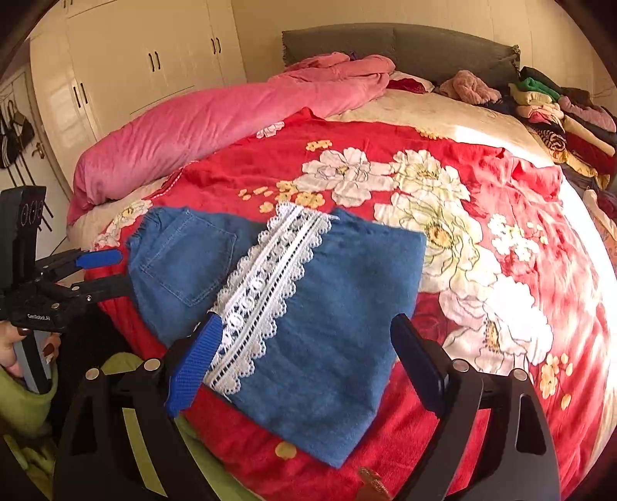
(1) What's the range from the camera to the point at <208, 356>?
Solution: about 0.096 metres
(2) distance from camera to the point at <443, 195>?
Solution: about 0.309 metres
(3) Straight-line distance, the point at <498, 265> to the point at <322, 373>?
Solution: about 0.234 metres
(4) Pick the nearer of the point at <254, 148> and the point at <498, 265>.
Solution: the point at <498, 265>
